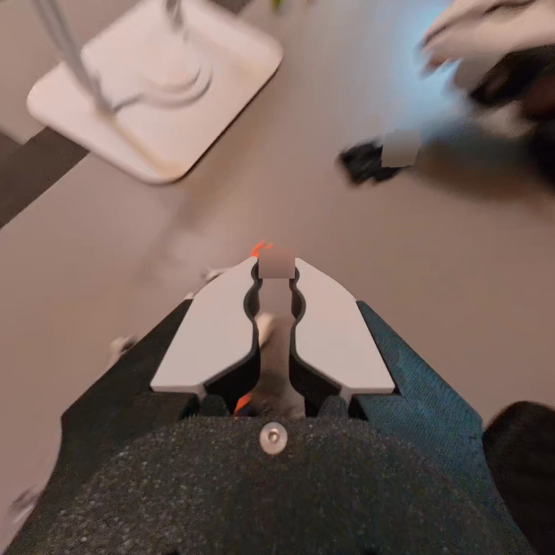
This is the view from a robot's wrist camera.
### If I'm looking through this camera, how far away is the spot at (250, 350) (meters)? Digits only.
0.073

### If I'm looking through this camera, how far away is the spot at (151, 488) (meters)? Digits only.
0.042

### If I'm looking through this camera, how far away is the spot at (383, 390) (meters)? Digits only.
0.063

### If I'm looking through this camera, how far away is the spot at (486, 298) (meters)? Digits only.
0.232

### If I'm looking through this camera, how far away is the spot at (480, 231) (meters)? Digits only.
0.252

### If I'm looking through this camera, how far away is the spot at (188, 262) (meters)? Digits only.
0.202

